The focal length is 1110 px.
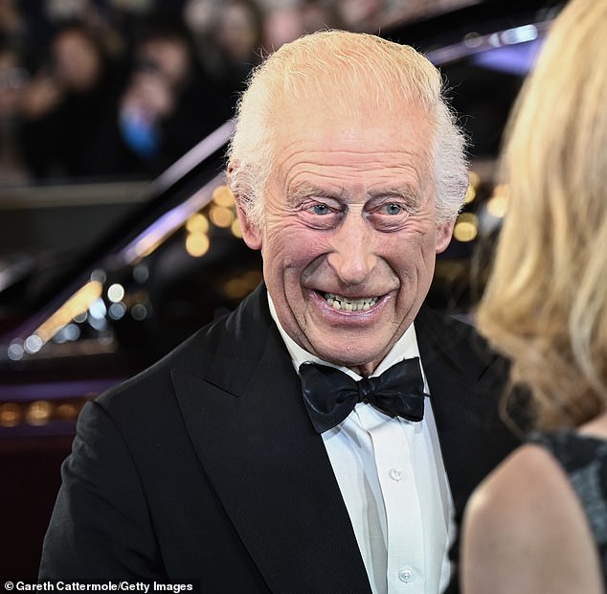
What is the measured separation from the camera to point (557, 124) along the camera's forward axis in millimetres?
1136

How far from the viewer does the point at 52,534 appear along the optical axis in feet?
5.65

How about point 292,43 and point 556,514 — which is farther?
point 292,43

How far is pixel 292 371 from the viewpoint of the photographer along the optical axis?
1831 millimetres

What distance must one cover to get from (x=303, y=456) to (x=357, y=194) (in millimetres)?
419

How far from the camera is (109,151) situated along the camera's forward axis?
25.5ft

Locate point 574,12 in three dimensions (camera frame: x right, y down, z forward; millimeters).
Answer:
(291, -304, 1184)

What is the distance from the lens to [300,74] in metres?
1.72

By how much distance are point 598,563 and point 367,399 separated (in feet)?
2.49

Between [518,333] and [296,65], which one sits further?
[296,65]

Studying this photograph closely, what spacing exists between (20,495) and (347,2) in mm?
5636

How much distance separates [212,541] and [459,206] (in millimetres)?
679

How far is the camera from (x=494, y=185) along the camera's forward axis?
9.87 ft

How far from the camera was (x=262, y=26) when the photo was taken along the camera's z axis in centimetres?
782

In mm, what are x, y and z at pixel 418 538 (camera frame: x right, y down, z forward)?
(179, 375, 1715)

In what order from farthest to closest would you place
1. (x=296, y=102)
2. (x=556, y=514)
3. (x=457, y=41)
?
(x=457, y=41)
(x=296, y=102)
(x=556, y=514)

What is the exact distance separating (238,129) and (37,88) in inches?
259

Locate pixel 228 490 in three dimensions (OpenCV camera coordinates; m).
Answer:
(-0.12, 0.30, 1.71)

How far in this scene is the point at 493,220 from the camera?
298 cm

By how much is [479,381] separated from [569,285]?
76cm

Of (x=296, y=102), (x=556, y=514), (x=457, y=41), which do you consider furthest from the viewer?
(x=457, y=41)

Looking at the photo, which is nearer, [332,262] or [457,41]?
[332,262]

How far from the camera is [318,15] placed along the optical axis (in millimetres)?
7770
